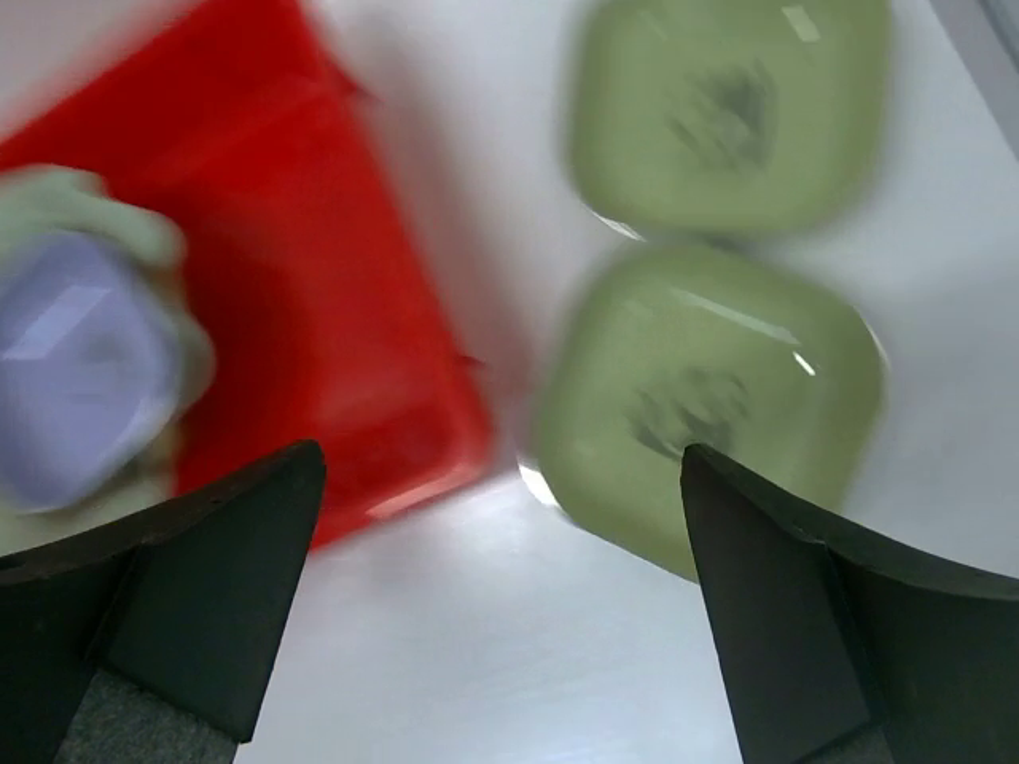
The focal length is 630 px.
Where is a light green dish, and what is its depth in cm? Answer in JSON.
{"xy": [698, 343], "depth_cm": 32.6}
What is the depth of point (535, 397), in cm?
34.9
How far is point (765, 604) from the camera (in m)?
0.10
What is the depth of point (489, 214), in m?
0.37
